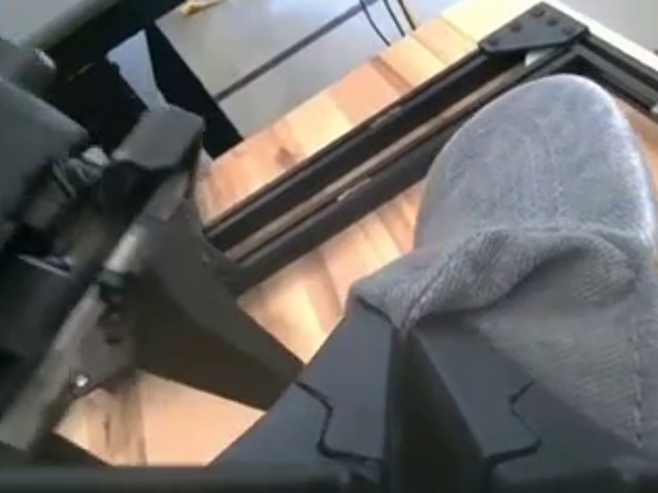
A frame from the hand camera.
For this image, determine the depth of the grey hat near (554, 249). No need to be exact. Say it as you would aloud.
Ninety-one millimetres.
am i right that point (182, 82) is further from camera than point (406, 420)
Yep.
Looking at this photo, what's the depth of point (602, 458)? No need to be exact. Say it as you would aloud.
Sixty-one millimetres.
